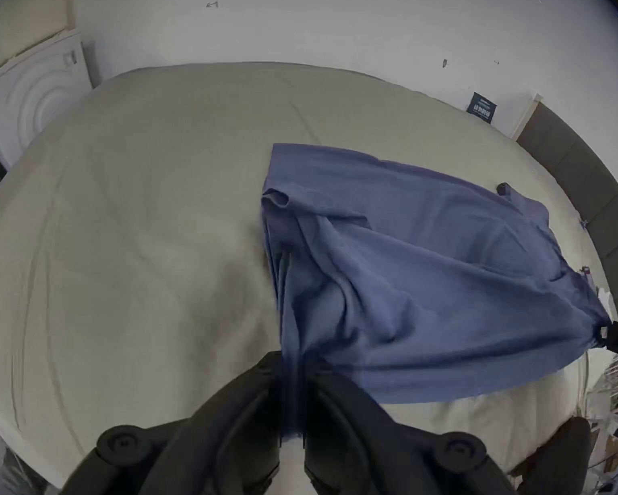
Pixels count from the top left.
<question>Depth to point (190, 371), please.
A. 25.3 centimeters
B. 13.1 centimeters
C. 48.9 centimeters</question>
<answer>B.</answer>
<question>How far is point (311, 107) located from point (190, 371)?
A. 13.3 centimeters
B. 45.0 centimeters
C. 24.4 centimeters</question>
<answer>B.</answer>
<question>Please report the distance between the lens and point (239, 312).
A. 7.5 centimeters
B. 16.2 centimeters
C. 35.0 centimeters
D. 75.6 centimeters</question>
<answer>B.</answer>
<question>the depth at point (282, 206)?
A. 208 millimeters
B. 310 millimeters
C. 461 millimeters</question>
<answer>A.</answer>
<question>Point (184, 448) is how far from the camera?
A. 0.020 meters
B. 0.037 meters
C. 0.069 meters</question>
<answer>B.</answer>
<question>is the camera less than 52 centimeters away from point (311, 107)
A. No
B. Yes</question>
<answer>B.</answer>
